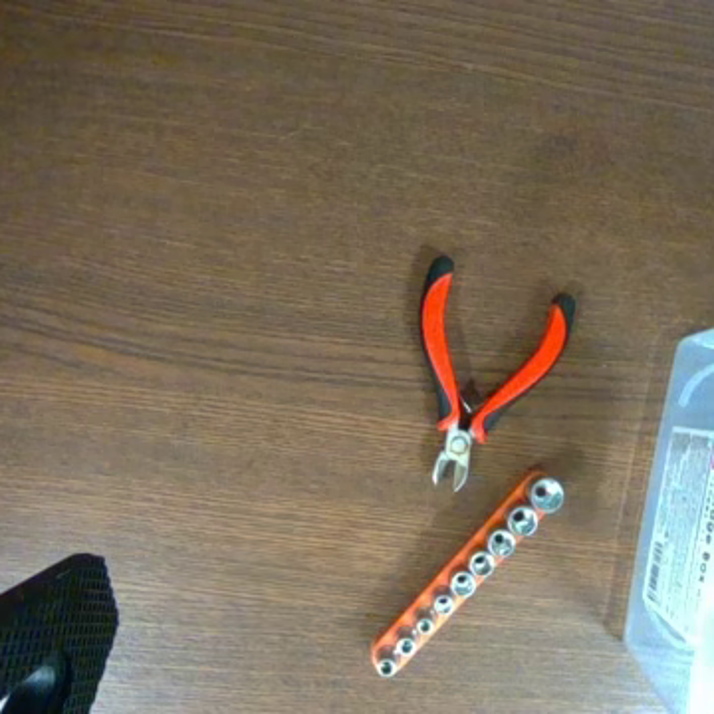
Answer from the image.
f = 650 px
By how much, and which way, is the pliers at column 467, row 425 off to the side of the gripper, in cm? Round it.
2 cm right to line up with the pliers at column 467, row 425.

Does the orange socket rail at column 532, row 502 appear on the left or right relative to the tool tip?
Right, I think.

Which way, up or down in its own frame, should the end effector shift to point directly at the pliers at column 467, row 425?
In the end effector's frame, pointing straight at the pliers at column 467, row 425 requires the gripper to move down.

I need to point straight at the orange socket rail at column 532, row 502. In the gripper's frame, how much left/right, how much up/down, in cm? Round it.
In the gripper frame, pointing the fingers straight at the orange socket rail at column 532, row 502 calls for a shift of 5 cm right and 13 cm down.

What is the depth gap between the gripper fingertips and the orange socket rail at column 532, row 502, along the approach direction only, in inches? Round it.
7 in.

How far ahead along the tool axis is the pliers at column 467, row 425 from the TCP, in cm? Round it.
19 cm in the pointing direction.

